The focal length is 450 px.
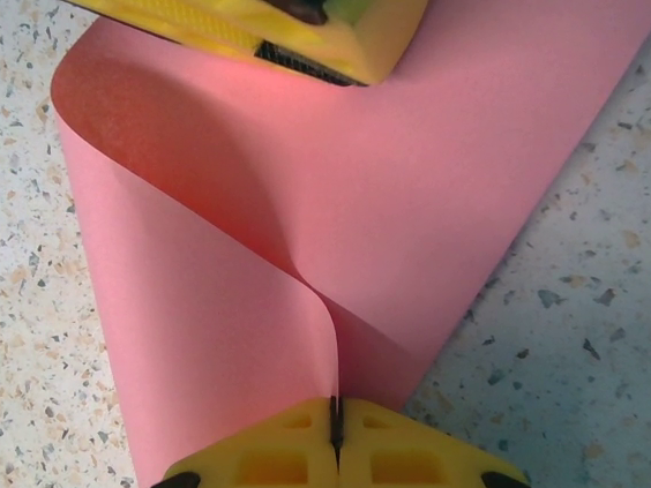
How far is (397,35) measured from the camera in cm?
7.2

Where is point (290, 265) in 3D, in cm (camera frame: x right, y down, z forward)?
(-0.7, 0.5, 9.5)

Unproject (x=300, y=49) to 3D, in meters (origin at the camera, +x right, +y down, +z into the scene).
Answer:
(-0.004, -0.029, 0.069)

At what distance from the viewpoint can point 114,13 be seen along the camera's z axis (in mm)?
81

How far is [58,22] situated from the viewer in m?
0.113

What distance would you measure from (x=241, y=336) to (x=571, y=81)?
0.081 m

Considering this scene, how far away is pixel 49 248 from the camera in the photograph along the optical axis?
113mm

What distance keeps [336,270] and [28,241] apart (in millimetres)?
81

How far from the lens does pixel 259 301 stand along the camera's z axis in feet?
0.315

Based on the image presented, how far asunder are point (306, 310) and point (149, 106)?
0.058 meters

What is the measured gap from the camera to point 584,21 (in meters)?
0.080

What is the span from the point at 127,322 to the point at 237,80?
0.060 meters

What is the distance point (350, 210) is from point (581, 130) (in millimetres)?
45

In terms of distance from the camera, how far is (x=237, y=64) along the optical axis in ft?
0.320

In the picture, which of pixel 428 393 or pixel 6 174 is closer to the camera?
pixel 428 393

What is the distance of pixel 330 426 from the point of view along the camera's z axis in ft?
0.251

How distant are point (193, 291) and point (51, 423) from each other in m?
0.055

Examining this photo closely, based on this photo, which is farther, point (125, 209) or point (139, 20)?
point (125, 209)

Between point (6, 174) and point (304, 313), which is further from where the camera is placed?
point (6, 174)

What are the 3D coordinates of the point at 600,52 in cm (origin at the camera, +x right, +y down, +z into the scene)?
(4.9, -3.4, 8.0)

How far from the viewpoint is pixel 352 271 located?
9.1 cm
